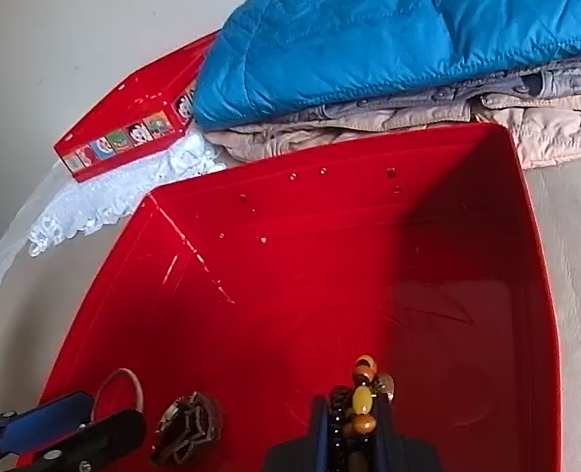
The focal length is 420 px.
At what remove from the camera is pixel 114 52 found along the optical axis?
675 mm

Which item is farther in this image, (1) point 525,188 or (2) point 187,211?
(2) point 187,211

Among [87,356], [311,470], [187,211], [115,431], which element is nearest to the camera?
[311,470]

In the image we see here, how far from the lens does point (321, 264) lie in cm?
27.2

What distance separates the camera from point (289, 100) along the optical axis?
1.125 feet

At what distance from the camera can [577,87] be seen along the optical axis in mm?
242

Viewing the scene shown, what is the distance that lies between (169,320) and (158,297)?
0.062ft

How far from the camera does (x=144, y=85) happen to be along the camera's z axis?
0.697 m

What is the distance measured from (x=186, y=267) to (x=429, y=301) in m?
0.192

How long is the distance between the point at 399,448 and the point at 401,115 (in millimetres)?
283

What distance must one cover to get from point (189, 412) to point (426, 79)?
27.6cm

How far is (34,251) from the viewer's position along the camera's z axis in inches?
20.45

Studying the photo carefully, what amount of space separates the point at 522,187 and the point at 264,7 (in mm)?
352

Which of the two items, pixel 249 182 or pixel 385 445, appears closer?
pixel 385 445

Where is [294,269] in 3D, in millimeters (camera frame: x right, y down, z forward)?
(2, 22, 280)

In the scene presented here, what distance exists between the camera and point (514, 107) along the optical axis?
0.880 feet

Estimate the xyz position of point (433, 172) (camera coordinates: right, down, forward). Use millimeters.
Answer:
(82, -39, 236)

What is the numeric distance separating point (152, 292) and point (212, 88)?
0.197m

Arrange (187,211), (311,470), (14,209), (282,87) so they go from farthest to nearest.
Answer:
1. (14,209)
2. (282,87)
3. (187,211)
4. (311,470)

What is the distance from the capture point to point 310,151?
0.248 m

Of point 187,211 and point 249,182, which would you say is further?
point 187,211

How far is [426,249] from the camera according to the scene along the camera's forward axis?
24.5cm

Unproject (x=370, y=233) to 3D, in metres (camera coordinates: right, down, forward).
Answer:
(0.052, -0.002, 0.273)
